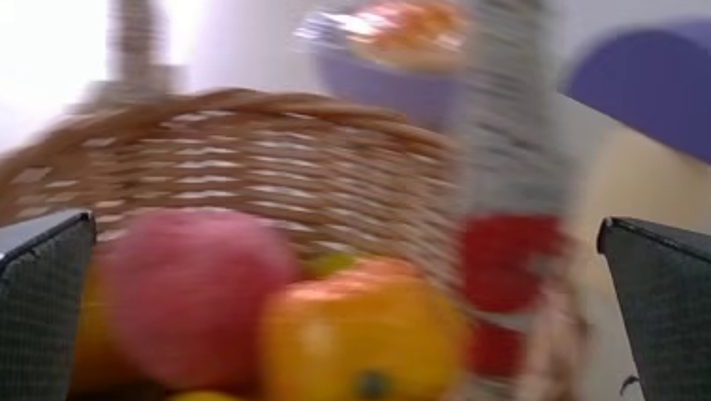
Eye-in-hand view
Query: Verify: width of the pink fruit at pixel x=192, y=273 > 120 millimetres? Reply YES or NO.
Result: NO
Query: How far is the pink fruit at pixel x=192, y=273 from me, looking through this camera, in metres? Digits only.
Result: 0.223
